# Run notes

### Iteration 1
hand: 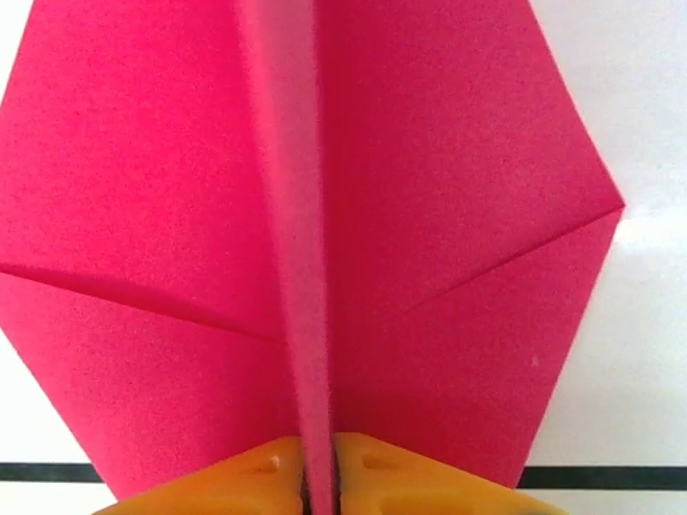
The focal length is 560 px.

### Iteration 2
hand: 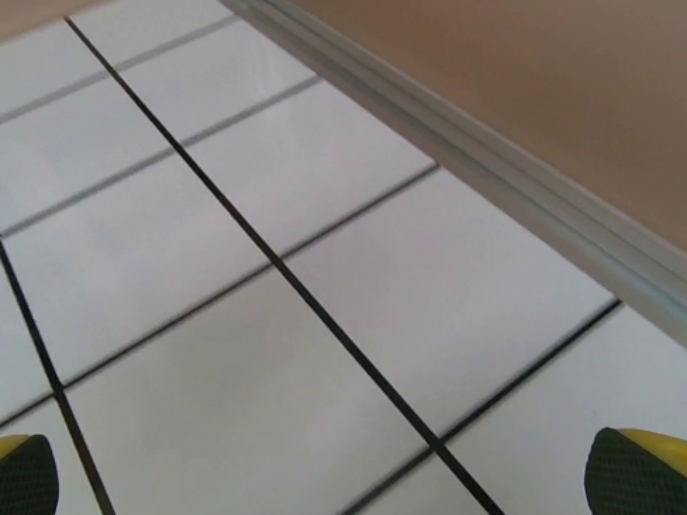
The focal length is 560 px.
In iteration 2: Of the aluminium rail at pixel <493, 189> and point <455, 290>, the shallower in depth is point <455, 290>.
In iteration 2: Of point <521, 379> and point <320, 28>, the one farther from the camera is point <320, 28>.
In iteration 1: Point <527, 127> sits 8 cm from the camera.
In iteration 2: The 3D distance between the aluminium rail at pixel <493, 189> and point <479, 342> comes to 8 cm.
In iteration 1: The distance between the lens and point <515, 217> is 8 cm.
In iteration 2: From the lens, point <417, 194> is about 26 cm away.
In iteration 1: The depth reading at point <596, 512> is 9 cm.
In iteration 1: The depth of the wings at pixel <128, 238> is 9 cm.
